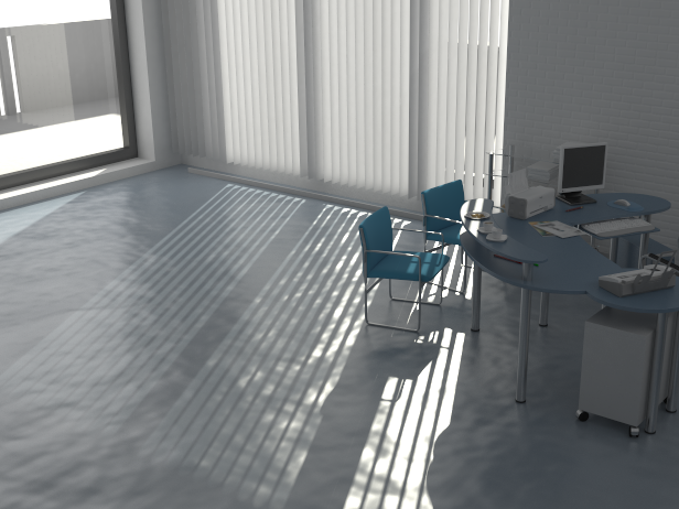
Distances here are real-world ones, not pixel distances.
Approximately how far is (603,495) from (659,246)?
2.77 meters

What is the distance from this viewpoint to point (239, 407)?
18.5 feet

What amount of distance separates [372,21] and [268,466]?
5139mm

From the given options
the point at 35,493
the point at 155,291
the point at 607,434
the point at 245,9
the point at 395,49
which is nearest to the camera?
the point at 35,493

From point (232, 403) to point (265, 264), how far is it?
237 cm

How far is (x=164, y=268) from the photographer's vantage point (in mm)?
7873

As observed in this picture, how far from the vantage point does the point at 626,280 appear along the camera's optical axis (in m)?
5.09

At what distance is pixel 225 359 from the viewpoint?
624cm

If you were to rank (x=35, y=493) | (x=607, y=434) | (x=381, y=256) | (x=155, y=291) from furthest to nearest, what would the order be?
(x=155, y=291) → (x=381, y=256) → (x=607, y=434) → (x=35, y=493)

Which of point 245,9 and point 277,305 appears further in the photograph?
point 245,9

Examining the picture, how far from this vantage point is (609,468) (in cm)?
489

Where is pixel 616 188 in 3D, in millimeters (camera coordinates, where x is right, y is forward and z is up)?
(2233, 7737, 531)

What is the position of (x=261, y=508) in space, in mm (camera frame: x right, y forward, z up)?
(-366, 4660, -1207)

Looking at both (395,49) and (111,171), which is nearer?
(395,49)

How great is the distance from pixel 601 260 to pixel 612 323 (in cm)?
60

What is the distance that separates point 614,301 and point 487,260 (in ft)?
2.90

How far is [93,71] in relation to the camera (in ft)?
34.1

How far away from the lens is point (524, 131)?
8126 mm

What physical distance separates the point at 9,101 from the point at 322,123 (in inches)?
117

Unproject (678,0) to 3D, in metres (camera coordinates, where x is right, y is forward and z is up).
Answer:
(2.49, 7.05, 1.87)

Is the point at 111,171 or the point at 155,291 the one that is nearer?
the point at 155,291

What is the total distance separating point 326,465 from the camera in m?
5.01

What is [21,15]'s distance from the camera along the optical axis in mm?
9627
